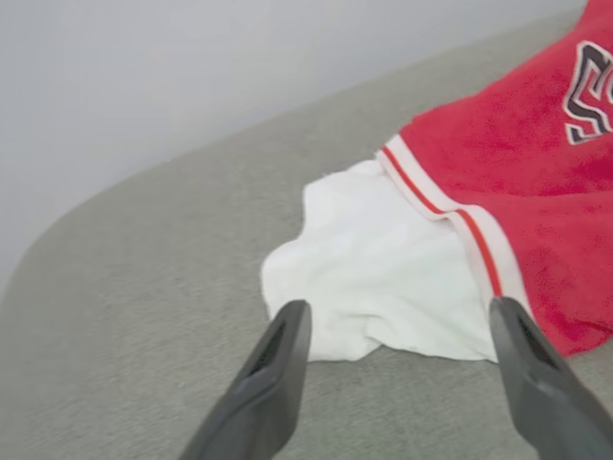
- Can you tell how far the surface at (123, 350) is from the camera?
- The surface at (123, 350) sits about 277 mm away.
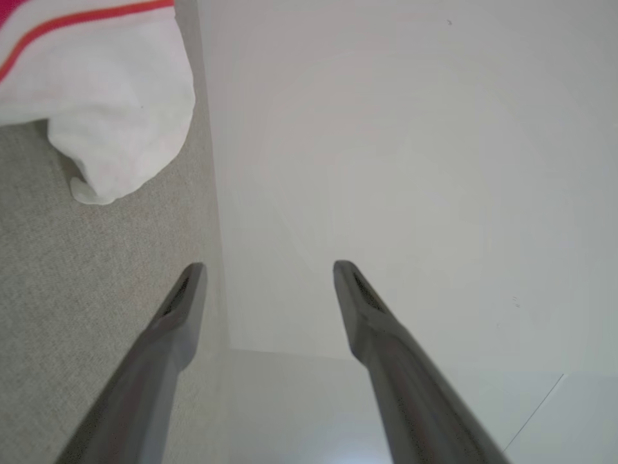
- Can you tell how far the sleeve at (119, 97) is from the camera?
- The sleeve at (119, 97) sits about 143 mm away.
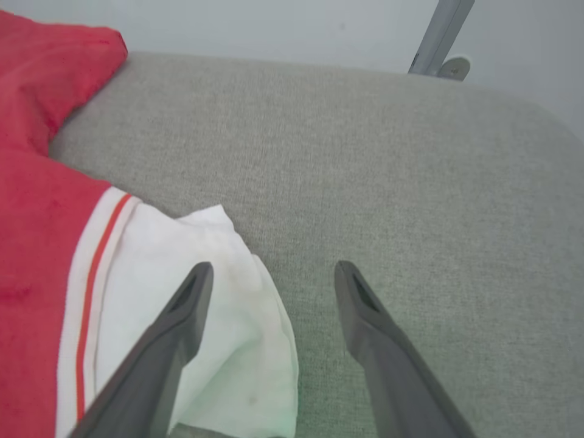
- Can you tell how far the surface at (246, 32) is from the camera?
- The surface at (246, 32) sits about 375 mm away.
